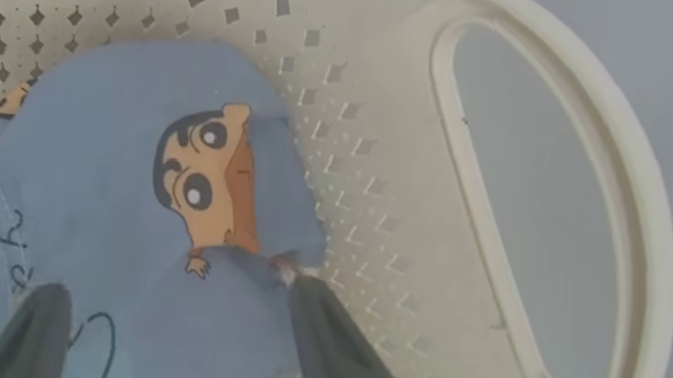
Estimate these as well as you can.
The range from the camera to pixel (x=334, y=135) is 19.5 centimetres.
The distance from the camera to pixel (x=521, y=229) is 34.2 centimetres.
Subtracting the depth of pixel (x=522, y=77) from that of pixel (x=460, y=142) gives -19.8 centimetres.
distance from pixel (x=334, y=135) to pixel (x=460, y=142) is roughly 4.5 centimetres
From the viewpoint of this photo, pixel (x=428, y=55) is 16.6 centimetres away.
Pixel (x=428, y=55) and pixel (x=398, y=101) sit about 1.6 centimetres from each other.
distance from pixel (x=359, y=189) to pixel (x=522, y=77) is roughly 20.4 centimetres
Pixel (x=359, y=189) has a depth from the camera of 19.3 centimetres.
